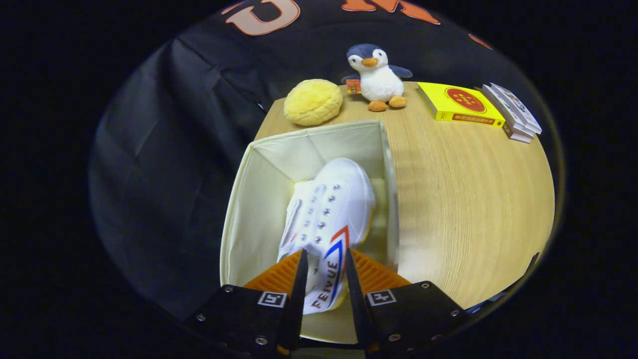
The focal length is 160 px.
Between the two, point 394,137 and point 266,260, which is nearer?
point 266,260

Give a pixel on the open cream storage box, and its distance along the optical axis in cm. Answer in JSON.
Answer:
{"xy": [234, 214], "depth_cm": 19.0}

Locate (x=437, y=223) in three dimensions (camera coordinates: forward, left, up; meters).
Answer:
(0.229, -0.199, -0.075)

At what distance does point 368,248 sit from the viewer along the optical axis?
25.0 centimetres

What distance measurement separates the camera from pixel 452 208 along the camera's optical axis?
0.228 m

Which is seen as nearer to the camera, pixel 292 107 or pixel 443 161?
pixel 443 161

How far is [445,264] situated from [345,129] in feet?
0.968

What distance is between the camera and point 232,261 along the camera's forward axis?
0.541 ft

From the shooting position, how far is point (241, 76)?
57.5 centimetres

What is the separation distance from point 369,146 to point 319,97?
24.6cm

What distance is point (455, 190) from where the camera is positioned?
0.239 meters

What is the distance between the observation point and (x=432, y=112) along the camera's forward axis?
1.051 ft

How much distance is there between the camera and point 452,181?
0.812ft

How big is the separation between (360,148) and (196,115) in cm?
90.5

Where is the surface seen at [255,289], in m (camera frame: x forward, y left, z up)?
(0.075, 0.042, -0.073)

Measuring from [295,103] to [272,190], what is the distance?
26.3cm

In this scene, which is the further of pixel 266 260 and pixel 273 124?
pixel 273 124

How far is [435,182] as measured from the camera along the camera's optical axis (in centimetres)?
26.0

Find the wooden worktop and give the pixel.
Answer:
(473, 199)
